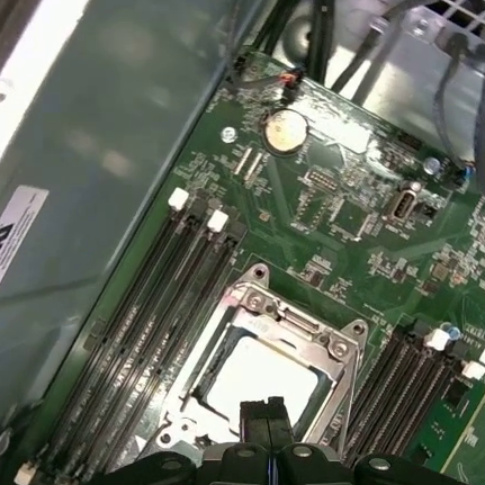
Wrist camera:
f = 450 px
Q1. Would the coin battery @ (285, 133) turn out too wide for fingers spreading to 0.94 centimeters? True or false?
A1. True.

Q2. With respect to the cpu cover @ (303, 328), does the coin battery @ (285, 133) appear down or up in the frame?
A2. Up.

